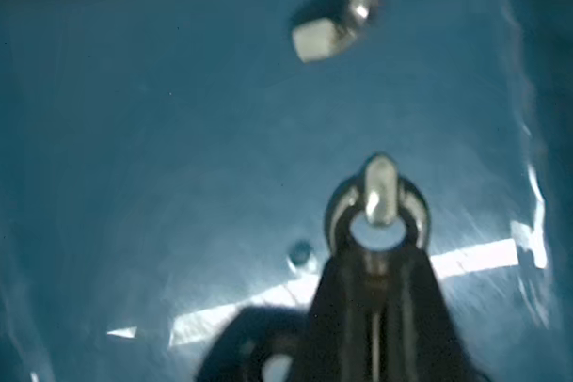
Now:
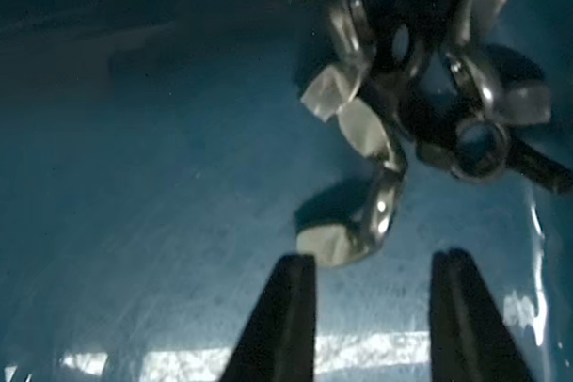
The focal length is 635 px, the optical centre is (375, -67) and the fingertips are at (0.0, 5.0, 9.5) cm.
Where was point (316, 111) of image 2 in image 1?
out of view
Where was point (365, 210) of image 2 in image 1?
[345, 1]
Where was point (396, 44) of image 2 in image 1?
out of view
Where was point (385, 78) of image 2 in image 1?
out of view
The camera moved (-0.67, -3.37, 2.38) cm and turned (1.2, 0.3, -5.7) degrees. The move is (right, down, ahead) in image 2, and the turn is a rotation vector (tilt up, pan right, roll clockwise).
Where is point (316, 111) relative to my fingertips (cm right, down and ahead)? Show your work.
Match in image 1: out of view, so can't triangulate
Depth by eye ≈ 13.2 cm
Right of the camera ≈ -1.2 cm
Down from the camera ≈ 3.5 cm
Offset = (right, down, depth) - fingertips = (-1.2, 3.5, 13.2) - (0.0, 5.0, 9.5) = (-1.2, -1.5, 3.7) cm
Would closing now pinch that exact spot? no
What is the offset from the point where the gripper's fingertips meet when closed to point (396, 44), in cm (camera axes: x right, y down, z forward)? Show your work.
Match in image 1: out of view, so can't triangulate
Depth by eye ≈ 13.0 cm
Right of the camera ≈ 0.4 cm
Down from the camera ≈ 2.1 cm
Offset = (right, down, depth) - fingertips = (0.4, 2.1, 13.0) - (0.0, 5.0, 9.5) = (0.4, -2.9, 3.5) cm
Would closing now pinch that exact spot? no
